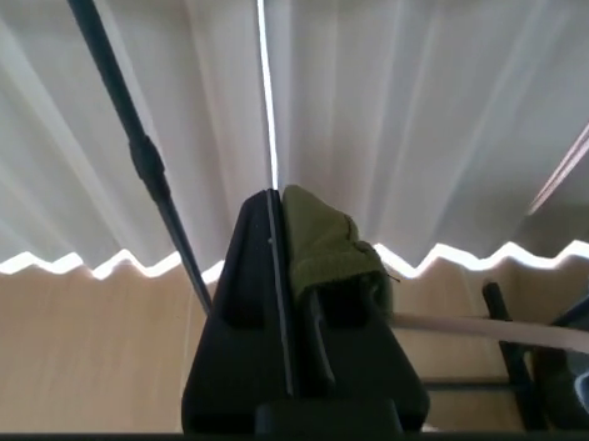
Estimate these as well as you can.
> How far from the camera would you say the point at 588,160 is in cm? Reply in plain English.
The point at 588,160 sits about 90.1 centimeters away.
> is the point at 44,276 closer than 50 centimeters to the camera
Return a boolean.
false
> Tell me if the point at 55,144 is farther away than the point at 1,44. Return a boolean.
true
> what depth is the point at 308,179 at
Report lengths in cm. Reply in plain English.
Approximately 94.4 centimeters.
> Measure how far the point at 588,160 and the point at 55,144 are from each other. Report lengths in cm. Reply in plain English.
approx 111.6 centimeters
> From where the camera sits, does the point at 360,211 lie nearer than the point at 15,118? Return a boolean.
false
> dist the point at 360,211 to the point at 308,179 in cm? Reply in plain English.
roughly 16.2 centimeters
> Distance of the point at 1,44 relative to the point at 15,118 in cm? Reply in plain English.
I'd say 19.5 centimeters.
